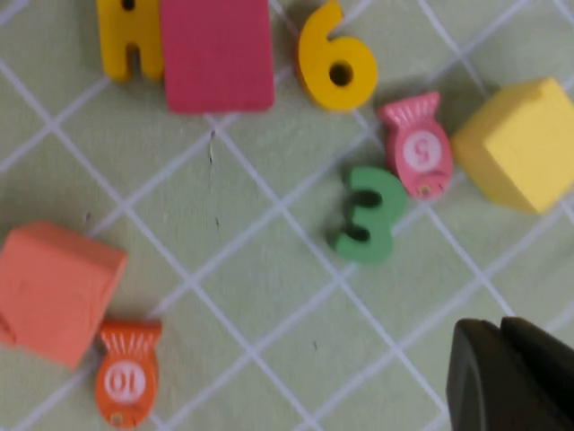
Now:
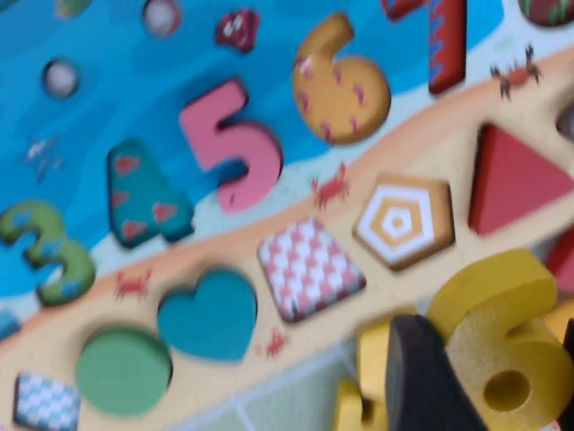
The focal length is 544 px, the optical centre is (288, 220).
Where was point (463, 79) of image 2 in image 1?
out of view
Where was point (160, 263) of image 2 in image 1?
out of view
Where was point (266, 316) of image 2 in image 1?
out of view
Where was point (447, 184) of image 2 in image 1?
out of view
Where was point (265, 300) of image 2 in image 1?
out of view
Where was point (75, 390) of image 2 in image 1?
out of view
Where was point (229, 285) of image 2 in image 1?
out of view
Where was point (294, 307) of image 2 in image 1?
out of view
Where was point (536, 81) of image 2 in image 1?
out of view
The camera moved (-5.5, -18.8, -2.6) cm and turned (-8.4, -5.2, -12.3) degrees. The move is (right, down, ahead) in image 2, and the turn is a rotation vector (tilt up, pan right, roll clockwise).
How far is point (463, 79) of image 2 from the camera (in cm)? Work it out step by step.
Same point in image 1: out of view, so can't triangulate
Estimated depth ~ 18.0 cm
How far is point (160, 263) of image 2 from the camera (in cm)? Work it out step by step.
Same point in image 1: out of view, so can't triangulate
Estimated depth ~ 19.8 cm
